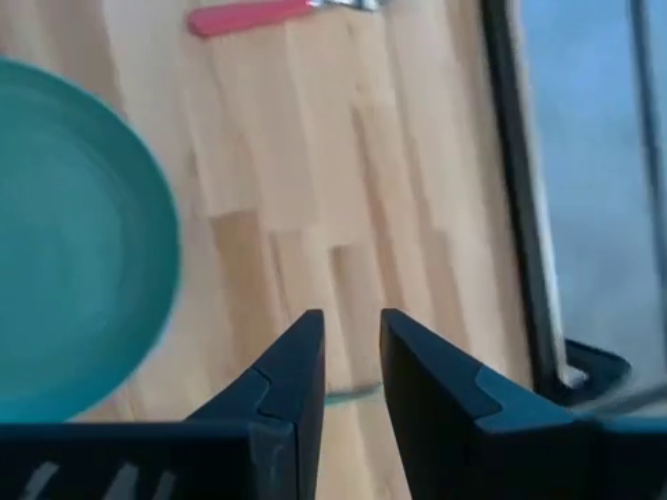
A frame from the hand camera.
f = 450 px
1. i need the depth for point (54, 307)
32.1 centimeters.
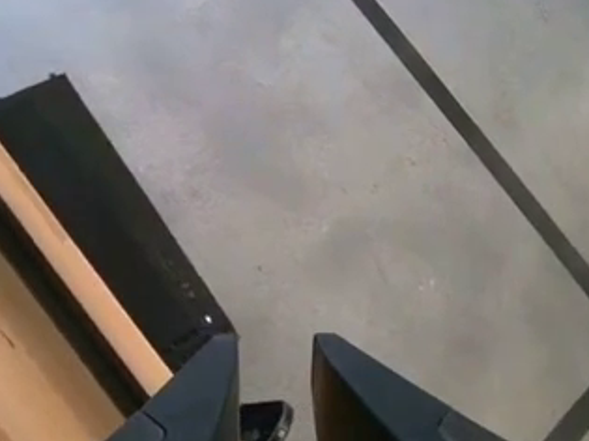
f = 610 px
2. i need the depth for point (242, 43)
173.8 centimeters.
